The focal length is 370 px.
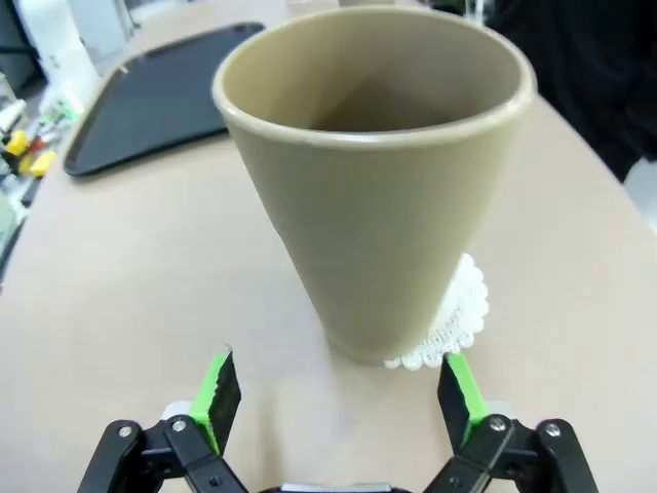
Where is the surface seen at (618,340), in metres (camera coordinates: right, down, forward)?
(0.186, 0.052, 0.184)

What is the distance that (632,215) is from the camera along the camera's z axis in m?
0.238

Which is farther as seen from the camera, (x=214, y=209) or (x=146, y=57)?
(x=146, y=57)

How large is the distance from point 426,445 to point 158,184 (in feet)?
0.977

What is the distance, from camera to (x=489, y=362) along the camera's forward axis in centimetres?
19.2

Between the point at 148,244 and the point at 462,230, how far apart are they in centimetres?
24.7

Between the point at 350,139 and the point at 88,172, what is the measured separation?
1.225ft

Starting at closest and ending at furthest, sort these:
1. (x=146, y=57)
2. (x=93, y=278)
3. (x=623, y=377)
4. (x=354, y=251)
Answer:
(x=354, y=251)
(x=623, y=377)
(x=93, y=278)
(x=146, y=57)

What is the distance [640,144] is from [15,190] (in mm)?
1162

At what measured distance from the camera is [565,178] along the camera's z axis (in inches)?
10.56

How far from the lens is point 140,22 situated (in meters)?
3.150

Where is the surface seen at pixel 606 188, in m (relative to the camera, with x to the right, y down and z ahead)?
(0.241, -0.061, 0.257)

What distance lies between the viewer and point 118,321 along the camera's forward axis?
0.757 feet

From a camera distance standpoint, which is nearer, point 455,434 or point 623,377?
point 455,434

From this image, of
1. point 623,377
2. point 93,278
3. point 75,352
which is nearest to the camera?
point 623,377

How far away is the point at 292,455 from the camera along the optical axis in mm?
175

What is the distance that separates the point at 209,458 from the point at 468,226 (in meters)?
0.092

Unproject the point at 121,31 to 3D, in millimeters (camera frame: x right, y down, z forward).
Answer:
(-2203, -2409, 2978)

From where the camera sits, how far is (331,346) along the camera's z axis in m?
0.210

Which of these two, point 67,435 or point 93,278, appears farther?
point 93,278

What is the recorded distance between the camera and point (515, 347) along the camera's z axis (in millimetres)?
195

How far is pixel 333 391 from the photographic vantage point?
19.4 centimetres

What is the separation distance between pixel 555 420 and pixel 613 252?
0.208 m
